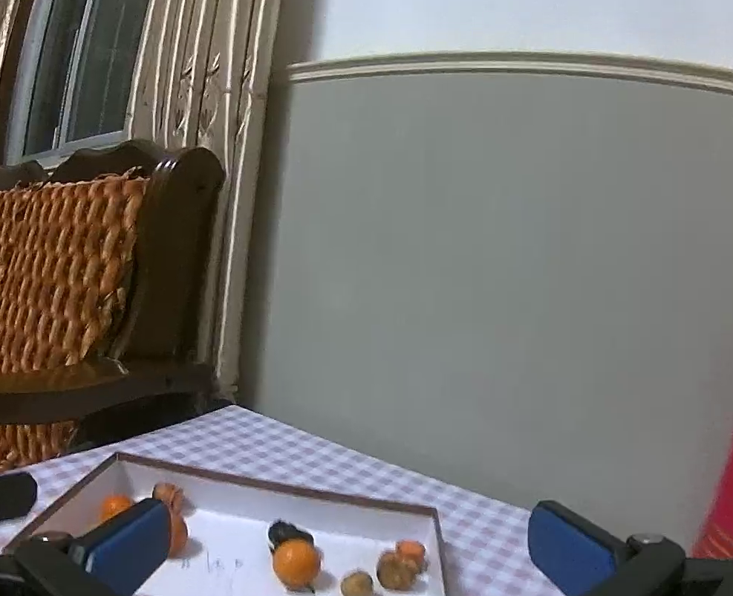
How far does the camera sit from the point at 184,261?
2.673 feet

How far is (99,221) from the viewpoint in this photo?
808 mm

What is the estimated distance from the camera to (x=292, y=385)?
0.841m

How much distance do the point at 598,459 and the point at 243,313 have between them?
23.27 inches

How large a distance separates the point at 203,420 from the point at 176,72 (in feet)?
1.932

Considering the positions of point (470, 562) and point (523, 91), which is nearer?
point (470, 562)

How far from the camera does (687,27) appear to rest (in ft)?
1.776

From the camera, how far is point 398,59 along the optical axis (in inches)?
28.92

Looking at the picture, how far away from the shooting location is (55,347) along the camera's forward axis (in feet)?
2.542

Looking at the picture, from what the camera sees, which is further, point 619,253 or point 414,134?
point 414,134

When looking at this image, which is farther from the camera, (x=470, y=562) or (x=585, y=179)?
(x=585, y=179)

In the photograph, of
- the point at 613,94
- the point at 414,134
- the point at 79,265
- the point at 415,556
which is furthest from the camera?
the point at 79,265

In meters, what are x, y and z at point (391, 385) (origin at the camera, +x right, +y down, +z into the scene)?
(0.035, 0.119, 0.746)

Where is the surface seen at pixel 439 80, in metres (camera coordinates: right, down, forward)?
(0.099, -0.297, 0.704)

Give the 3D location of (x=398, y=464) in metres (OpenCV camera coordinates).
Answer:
(0.045, 0.231, 0.741)

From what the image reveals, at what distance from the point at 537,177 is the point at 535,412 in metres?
0.284

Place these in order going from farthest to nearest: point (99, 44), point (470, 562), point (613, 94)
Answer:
point (99, 44), point (613, 94), point (470, 562)

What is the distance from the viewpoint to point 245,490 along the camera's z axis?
48.7 centimetres

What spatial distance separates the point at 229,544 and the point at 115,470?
14.1 centimetres

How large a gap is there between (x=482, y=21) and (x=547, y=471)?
1.986ft

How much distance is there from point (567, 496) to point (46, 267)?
904 millimetres

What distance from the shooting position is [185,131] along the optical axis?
850mm

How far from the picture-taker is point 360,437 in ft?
2.544
